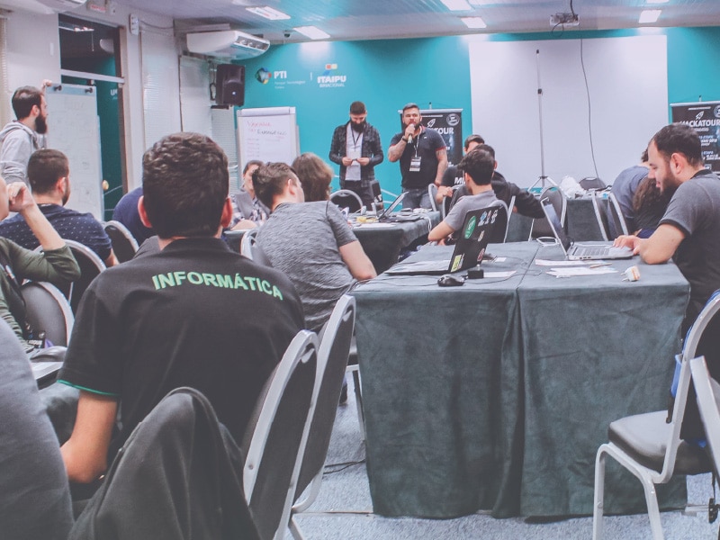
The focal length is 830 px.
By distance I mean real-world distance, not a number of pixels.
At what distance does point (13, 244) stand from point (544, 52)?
34.6ft

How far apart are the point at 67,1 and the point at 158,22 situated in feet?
10.5

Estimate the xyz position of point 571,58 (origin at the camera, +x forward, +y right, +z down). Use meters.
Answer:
(12.13, 3.09, -3.08)

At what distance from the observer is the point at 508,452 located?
263cm

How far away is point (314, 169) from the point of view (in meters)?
4.20

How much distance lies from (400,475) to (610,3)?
9.90 meters

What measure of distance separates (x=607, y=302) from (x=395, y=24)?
34.5 ft

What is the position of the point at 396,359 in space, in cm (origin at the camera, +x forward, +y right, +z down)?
(269, 12, 29)

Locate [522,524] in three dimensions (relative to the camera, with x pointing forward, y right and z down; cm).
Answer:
(267, 52, 81)

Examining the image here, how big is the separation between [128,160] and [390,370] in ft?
28.4

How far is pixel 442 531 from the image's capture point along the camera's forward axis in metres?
2.67

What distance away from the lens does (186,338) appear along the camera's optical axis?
142 cm

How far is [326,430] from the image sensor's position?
6.07 ft

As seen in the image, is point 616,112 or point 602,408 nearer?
point 602,408

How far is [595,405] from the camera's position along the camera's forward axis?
2.56 metres

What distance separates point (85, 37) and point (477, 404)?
9.15 m

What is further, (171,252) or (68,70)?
(68,70)

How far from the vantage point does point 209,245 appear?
1.52 m

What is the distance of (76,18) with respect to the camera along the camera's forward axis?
9.59m

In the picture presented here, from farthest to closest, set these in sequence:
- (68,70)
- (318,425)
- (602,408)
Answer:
(68,70), (602,408), (318,425)

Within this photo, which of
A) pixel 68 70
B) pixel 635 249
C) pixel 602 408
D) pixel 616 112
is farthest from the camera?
pixel 616 112

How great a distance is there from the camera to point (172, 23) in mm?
11625

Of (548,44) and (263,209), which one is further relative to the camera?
(548,44)
